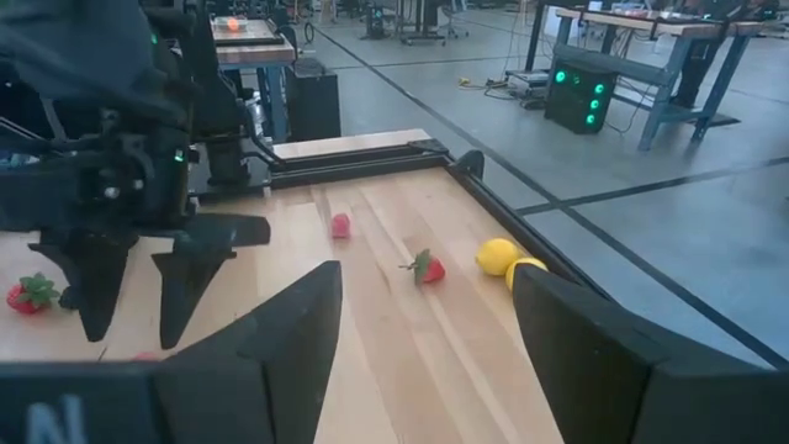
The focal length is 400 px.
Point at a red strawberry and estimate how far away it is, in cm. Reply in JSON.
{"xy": [428, 269], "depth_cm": 45.7}
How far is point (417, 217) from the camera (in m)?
0.585
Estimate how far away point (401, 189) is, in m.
0.659
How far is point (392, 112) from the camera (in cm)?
367.8
